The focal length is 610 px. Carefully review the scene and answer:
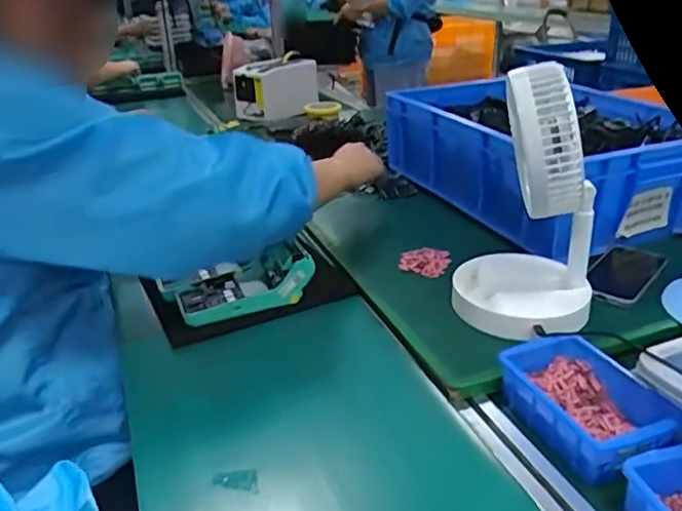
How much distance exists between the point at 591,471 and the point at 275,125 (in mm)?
1125

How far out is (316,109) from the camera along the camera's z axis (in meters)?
1.493

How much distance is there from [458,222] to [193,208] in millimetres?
573

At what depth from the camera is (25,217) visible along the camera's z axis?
0.601 m

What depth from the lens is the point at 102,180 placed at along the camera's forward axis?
593 millimetres

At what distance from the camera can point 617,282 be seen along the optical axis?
855mm

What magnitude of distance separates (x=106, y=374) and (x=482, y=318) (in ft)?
1.485

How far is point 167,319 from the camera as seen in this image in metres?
0.790

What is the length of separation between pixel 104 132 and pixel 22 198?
0.338 ft

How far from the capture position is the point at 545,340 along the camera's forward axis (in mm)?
608

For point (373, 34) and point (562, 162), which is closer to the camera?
point (562, 162)

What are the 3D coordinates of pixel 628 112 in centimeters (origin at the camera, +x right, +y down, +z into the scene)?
(43.9, -21.9, 92.7)

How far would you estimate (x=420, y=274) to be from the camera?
31.06 inches

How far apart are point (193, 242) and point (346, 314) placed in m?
0.243

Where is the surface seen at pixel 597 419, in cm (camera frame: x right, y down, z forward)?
(23.8, 15.2, 56.3)

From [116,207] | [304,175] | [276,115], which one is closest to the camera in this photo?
[116,207]

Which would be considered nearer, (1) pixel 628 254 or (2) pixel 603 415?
(2) pixel 603 415

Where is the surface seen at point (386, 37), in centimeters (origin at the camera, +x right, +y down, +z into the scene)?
(14.2, -68.0, 188.9)

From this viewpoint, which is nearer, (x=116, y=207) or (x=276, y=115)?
(x=116, y=207)

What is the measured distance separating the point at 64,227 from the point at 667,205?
0.739 metres

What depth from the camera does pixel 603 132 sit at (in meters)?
0.889

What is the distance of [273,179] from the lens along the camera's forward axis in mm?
652

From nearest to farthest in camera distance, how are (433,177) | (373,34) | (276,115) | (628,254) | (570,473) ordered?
(570,473) → (628,254) → (433,177) → (276,115) → (373,34)
